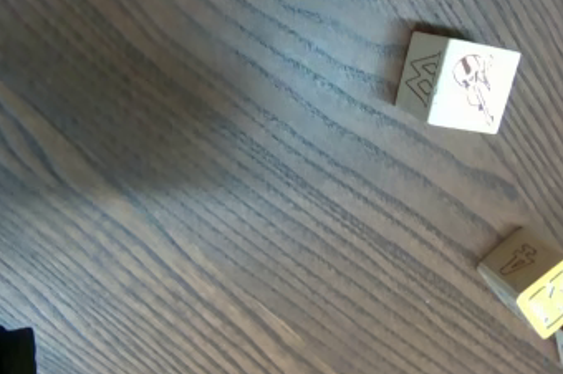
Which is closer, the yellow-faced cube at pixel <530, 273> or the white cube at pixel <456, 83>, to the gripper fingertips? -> the white cube
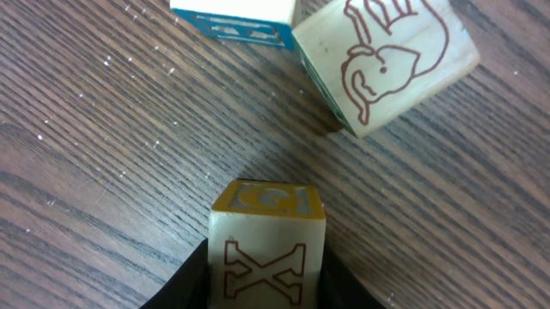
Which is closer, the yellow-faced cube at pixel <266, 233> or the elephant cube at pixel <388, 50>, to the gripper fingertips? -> the yellow-faced cube
